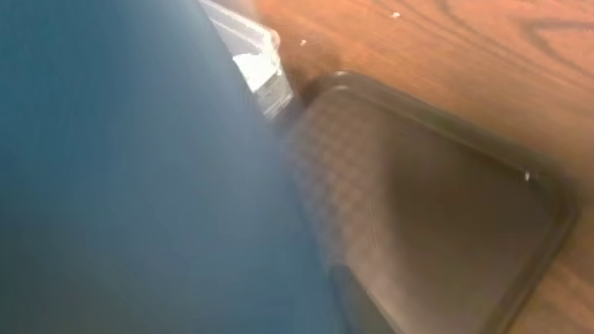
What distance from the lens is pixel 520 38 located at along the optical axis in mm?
473

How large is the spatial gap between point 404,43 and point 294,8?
0.593 ft

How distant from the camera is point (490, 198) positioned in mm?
399

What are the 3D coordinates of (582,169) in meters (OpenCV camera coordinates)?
(0.247, 0.001, 0.389)

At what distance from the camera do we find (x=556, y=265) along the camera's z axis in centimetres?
35.9

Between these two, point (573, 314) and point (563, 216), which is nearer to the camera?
point (573, 314)

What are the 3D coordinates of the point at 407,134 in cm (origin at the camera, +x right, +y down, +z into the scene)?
(11.3, -3.4, 45.7)

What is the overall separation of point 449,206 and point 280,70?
22.5 centimetres

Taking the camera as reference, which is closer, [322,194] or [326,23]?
[322,194]

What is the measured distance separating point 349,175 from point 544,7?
28.7 centimetres

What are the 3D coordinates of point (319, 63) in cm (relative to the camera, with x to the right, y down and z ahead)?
(2.8, -13.0, 54.5)

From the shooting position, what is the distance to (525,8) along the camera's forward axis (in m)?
0.489

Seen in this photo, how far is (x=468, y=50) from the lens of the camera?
1.596 ft

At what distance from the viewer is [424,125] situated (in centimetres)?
45.5

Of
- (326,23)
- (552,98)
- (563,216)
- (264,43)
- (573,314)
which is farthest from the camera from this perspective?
(326,23)

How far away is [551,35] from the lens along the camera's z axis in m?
0.463

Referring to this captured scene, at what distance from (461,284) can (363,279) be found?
0.268 feet

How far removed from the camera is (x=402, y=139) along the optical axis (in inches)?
17.96

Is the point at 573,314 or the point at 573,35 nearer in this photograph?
the point at 573,314

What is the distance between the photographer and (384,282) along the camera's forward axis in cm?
39.3

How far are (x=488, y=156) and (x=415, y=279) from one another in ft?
0.444

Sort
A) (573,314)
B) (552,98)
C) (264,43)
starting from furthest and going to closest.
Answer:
1. (264,43)
2. (552,98)
3. (573,314)

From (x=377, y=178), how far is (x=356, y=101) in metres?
0.102
